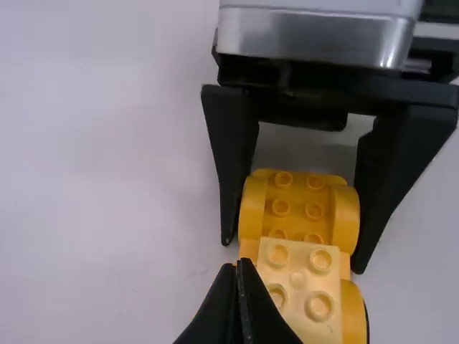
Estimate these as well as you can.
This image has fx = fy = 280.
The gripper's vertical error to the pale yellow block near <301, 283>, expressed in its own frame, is 0.4 inches down.
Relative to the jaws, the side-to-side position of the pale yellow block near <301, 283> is 1.0 inches to the right.
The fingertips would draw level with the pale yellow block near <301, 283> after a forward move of 0.2 inches.
